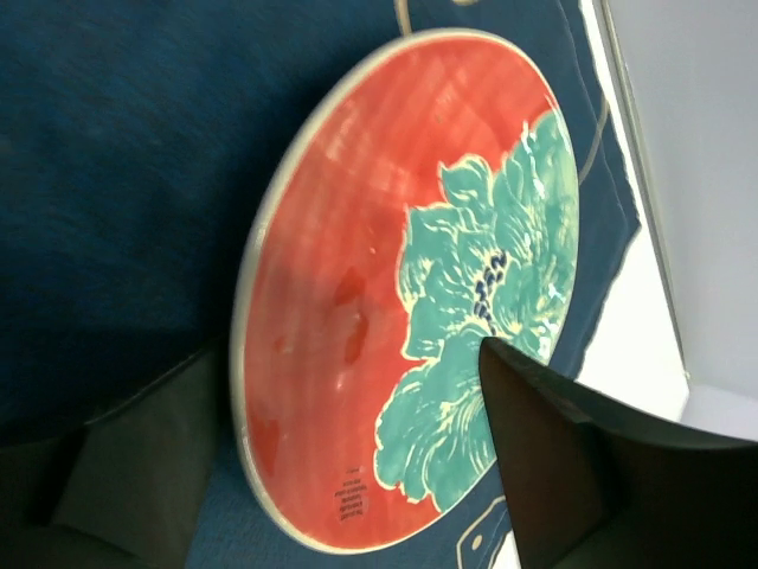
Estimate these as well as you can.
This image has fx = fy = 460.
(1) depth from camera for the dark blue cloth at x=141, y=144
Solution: 118 millimetres.
